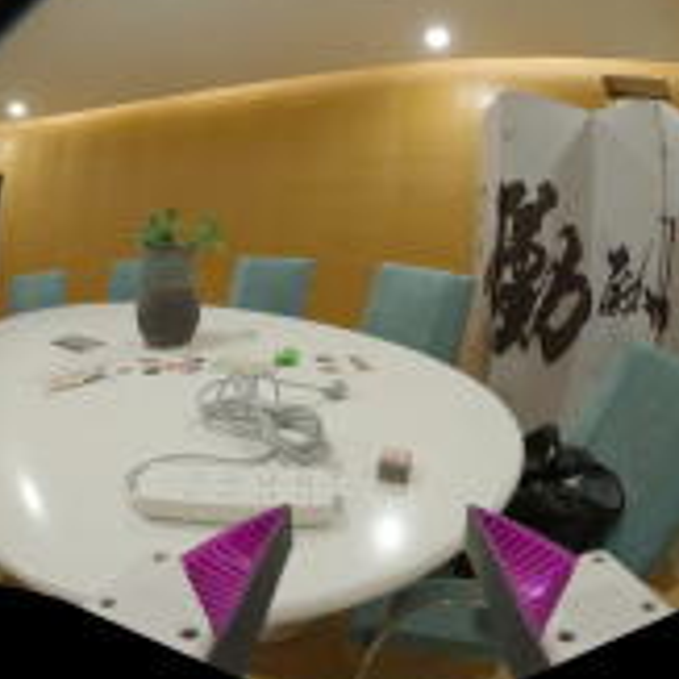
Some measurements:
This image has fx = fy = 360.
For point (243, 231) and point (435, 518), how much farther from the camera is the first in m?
Approx. 2.81 m.

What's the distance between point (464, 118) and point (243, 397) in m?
Approx. 2.70 m.

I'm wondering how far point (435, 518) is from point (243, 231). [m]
Approx. 3.21 m.

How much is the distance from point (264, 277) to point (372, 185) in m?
Approx. 1.35 m.

